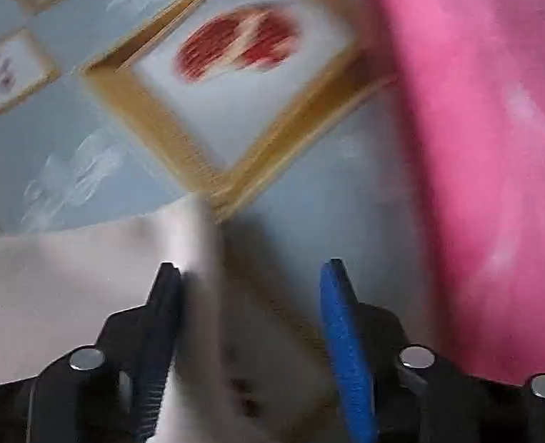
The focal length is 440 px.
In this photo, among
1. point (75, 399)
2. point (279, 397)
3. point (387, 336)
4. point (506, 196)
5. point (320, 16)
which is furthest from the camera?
point (320, 16)

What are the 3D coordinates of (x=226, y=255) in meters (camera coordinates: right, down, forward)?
(-0.015, 0.011, 0.147)

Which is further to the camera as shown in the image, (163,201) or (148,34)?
(148,34)

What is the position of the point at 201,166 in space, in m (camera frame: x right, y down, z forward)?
(-0.027, -0.021, 0.164)

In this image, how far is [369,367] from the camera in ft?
0.264

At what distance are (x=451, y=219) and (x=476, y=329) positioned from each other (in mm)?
44

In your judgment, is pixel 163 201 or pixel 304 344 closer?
pixel 304 344

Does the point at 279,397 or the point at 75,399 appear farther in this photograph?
the point at 279,397

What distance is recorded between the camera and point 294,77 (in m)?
0.177

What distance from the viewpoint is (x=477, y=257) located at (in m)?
0.154

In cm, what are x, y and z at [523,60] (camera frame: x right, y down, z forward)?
(12.6, -7.6, 18.3)

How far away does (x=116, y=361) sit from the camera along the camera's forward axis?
0.080 m

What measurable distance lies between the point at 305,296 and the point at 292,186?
4.0 cm

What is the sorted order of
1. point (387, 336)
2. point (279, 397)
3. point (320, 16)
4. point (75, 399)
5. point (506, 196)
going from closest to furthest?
point (75, 399), point (387, 336), point (279, 397), point (506, 196), point (320, 16)

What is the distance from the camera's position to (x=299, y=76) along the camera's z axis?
177 millimetres

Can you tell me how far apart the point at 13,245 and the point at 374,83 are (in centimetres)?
16.3

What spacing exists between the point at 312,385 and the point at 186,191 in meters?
0.082

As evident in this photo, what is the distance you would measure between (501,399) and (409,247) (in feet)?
0.280

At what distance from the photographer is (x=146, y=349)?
8.5cm

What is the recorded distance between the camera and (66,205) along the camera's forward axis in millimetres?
168

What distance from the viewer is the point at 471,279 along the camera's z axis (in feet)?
0.498

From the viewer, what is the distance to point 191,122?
17.5 cm

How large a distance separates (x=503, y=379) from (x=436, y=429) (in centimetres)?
9.0
